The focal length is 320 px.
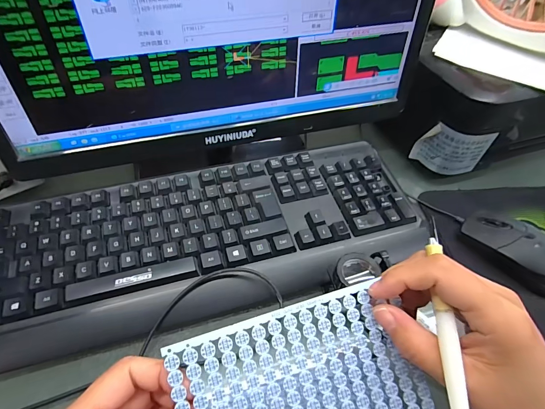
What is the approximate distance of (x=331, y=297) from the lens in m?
0.210

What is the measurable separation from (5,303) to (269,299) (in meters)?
0.225

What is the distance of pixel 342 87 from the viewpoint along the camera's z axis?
36.3 cm

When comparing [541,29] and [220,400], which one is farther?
[541,29]

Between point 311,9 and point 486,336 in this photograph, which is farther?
point 311,9

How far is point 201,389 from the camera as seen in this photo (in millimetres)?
179

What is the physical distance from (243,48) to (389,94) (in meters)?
0.188

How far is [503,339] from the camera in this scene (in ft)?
0.573

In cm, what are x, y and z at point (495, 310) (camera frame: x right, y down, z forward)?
(11.7, 5.6, 17.8)

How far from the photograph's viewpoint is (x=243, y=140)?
0.360 metres

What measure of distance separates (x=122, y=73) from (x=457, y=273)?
0.298 m

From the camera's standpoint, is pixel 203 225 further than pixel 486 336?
Yes

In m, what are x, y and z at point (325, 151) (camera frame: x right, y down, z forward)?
(0.064, -0.065, 0.401)

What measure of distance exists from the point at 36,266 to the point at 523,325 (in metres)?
0.358

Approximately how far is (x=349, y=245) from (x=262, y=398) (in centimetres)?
18.4

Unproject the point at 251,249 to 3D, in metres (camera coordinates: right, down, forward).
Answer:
(-0.021, 0.043, 0.310)

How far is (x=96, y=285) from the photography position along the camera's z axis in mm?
274

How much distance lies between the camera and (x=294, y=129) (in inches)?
14.67

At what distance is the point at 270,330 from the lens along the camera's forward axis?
0.195 metres

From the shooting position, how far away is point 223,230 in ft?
1.043

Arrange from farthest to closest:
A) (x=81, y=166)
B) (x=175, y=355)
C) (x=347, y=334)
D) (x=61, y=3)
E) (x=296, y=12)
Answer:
(x=81, y=166) > (x=296, y=12) > (x=61, y=3) > (x=347, y=334) > (x=175, y=355)

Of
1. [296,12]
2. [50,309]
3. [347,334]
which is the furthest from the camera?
[296,12]

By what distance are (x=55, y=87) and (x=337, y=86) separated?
0.912ft
